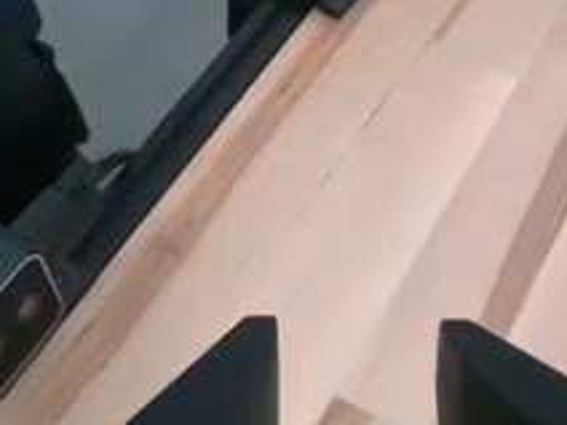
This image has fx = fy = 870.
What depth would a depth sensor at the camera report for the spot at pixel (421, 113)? 38 cm
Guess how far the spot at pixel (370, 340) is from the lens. 32 cm
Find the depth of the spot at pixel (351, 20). 40 cm
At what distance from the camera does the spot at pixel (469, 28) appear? 40 cm
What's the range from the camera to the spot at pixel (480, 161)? 37 cm
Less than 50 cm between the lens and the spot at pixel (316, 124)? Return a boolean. true
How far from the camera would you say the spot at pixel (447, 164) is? 36 cm
